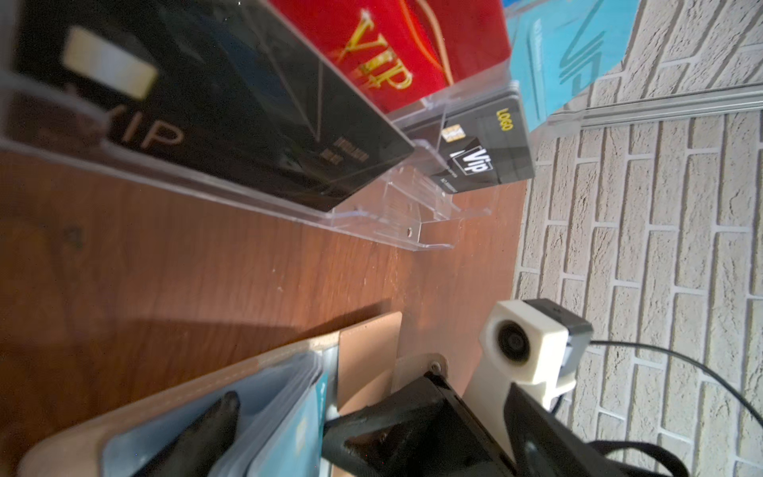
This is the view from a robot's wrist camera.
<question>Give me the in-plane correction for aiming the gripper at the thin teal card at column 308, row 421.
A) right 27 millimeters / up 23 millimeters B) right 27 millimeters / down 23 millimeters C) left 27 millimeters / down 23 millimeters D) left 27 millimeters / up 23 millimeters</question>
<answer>C) left 27 millimeters / down 23 millimeters</answer>
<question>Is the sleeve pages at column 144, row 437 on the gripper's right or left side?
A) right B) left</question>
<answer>B) left</answer>
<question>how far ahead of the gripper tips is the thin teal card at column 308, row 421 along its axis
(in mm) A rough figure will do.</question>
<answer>9 millimeters</answer>
